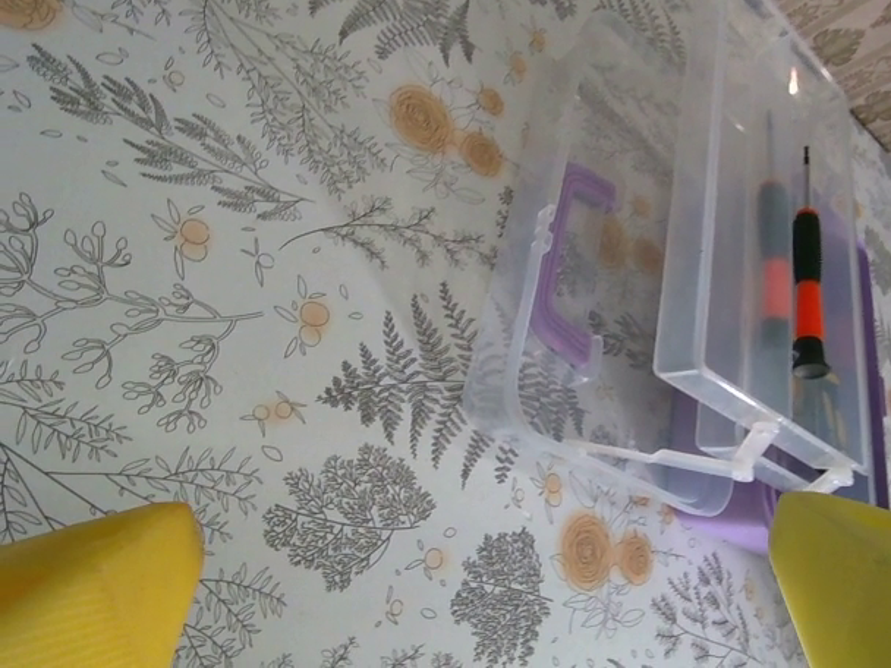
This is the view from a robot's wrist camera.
> Is the purple carry handle located at <583, 185> positioned less than 9 inches from the arm's fingertips?
nope
> To grab the orange-and-black screwdriver located at <809, 366>, do I steer left or right?
right
> How far forward along the tool axis does the orange-and-black screwdriver located at <809, 366> sit relative to the gripper's fingertips?
6.0 inches
